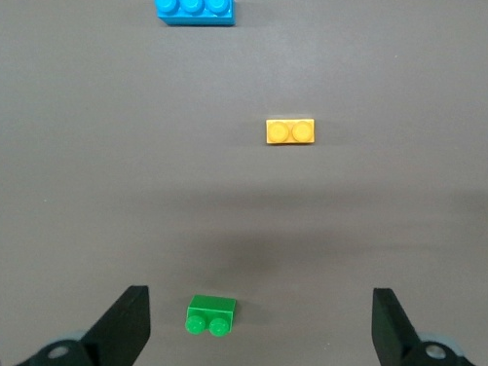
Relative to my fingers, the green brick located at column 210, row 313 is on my left.
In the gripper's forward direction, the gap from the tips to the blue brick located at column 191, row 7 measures 32.1 centimetres.
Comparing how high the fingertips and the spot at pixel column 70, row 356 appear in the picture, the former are higher.
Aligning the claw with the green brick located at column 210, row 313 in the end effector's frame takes 9.4 centimetres to the left and 18.9 centimetres down.
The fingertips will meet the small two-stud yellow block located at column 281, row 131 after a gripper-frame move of 0.4 centimetres to the right, 6.1 centimetres up and 33.5 centimetres forward.
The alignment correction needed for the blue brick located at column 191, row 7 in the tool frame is 10.8 centimetres to the left and 21.6 centimetres up.
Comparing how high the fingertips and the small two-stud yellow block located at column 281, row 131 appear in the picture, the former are lower.
